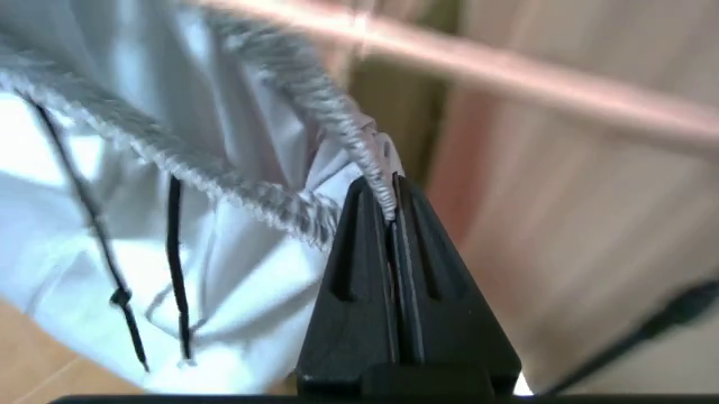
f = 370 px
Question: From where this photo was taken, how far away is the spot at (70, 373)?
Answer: 0.932 m

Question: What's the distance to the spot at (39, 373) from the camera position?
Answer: 0.924 m

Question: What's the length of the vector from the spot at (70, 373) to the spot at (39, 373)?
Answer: 0.071 m

